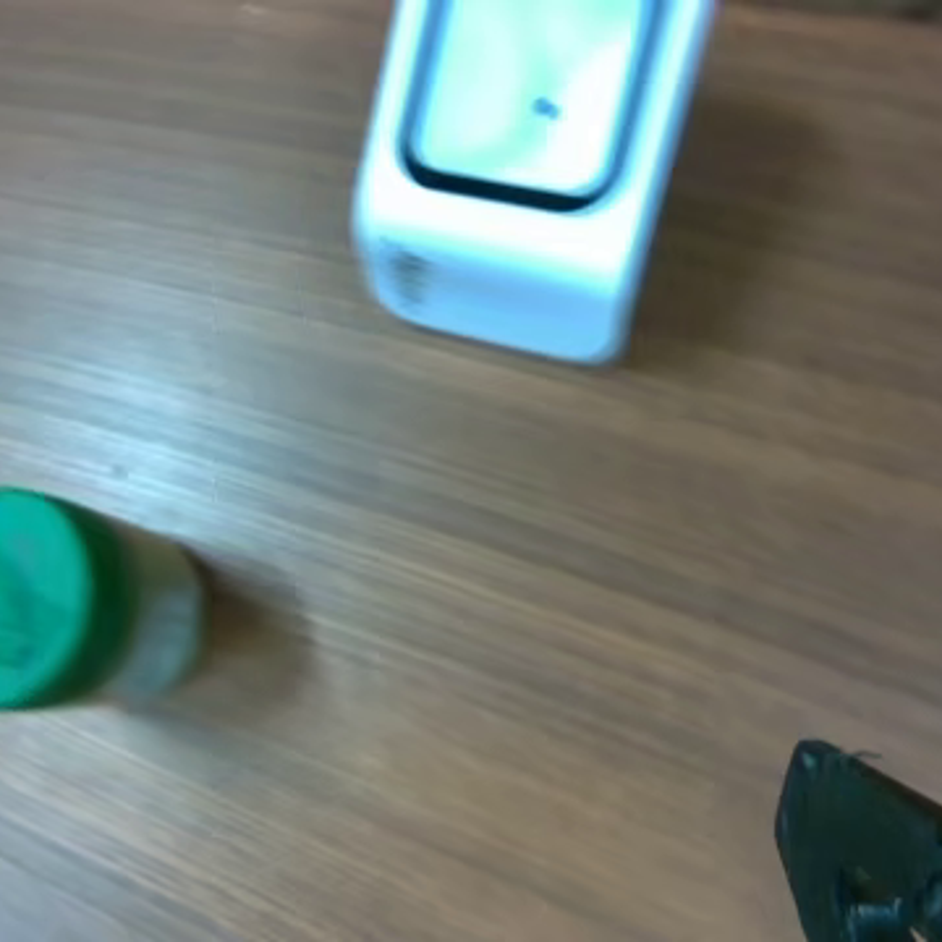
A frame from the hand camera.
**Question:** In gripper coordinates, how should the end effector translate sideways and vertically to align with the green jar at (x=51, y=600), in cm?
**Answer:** left 9.2 cm, down 6.3 cm

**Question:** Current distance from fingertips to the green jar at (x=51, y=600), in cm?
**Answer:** approximately 17.2 cm

